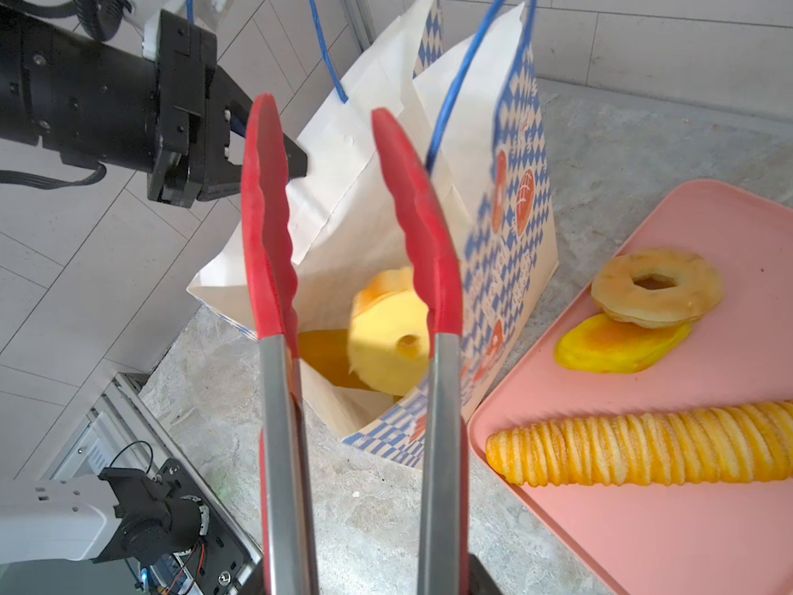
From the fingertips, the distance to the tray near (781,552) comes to 41.5 centimetres.
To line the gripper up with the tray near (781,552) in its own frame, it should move 33.9 centimetres right and 18.6 centimetres down.
